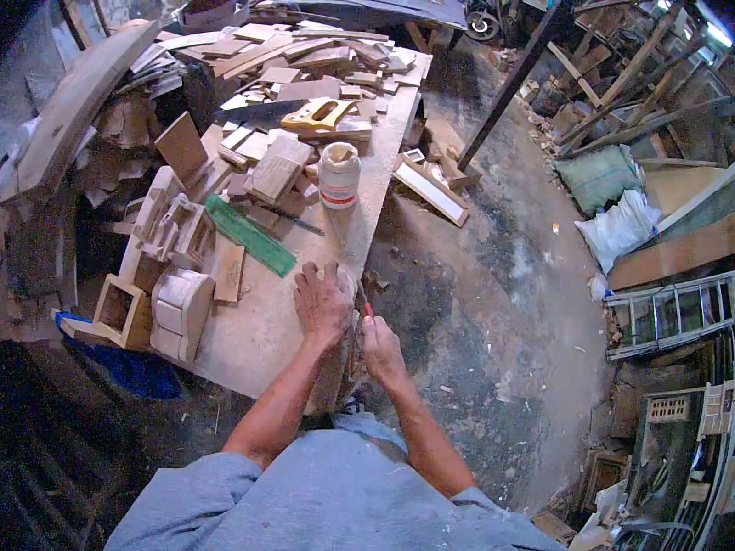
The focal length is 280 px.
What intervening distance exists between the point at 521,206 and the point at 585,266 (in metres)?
0.679

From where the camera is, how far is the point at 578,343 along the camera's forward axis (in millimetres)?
1435

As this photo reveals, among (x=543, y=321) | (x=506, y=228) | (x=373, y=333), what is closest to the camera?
(x=373, y=333)

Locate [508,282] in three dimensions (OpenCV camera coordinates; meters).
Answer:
(0.857, 0.039, 1.566)

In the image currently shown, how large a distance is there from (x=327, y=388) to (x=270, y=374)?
0.109 meters

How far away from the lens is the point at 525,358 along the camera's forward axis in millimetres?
1410

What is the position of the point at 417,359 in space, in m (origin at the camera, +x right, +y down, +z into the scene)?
(0.253, 0.427, 1.378)

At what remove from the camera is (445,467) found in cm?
33.0

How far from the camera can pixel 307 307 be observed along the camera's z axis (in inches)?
18.11

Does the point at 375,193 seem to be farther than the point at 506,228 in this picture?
No

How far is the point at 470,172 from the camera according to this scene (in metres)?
1.681

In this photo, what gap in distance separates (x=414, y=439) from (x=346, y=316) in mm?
226

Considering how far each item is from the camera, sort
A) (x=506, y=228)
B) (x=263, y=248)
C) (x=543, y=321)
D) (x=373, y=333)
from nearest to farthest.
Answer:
1. (x=373, y=333)
2. (x=263, y=248)
3. (x=543, y=321)
4. (x=506, y=228)

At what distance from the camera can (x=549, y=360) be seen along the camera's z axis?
1.402 m

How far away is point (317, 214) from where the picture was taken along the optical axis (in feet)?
1.817

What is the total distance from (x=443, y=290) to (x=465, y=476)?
4.104ft

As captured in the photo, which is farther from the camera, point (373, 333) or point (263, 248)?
point (263, 248)

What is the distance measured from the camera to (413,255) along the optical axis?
5.115 ft

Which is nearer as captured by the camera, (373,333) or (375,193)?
(373,333)

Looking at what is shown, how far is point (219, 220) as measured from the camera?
1.689 ft

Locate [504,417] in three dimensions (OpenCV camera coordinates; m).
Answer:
(0.763, 0.786, 1.297)

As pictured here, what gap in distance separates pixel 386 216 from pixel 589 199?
1.580 m

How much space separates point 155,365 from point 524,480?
1.881 m
